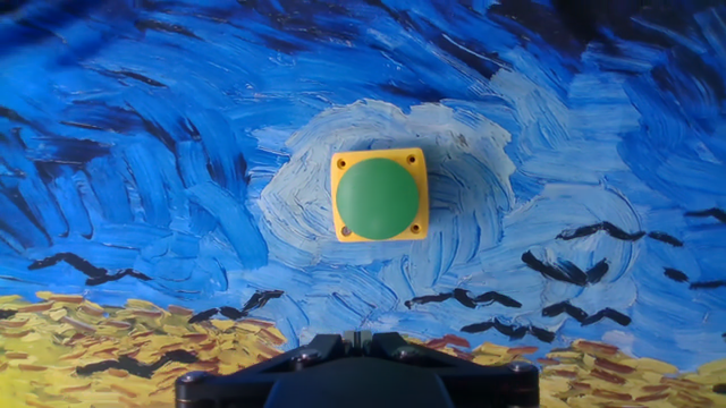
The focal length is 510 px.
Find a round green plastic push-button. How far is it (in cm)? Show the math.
Position in the image: (377, 198)
Endpoints: (336, 199), (418, 199)
Apparent size = 418 - 336 = 82 px
True size ~ 5.8 cm
Distance = focal length * true size / apparent size = 510 * 5.8 / 82 = 36.1 cm
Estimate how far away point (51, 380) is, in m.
0.490
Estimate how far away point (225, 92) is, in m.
0.452
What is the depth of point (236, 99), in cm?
45.1
